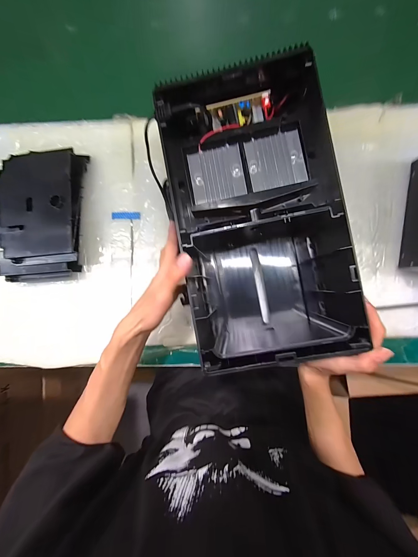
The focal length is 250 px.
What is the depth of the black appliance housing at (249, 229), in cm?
35.0
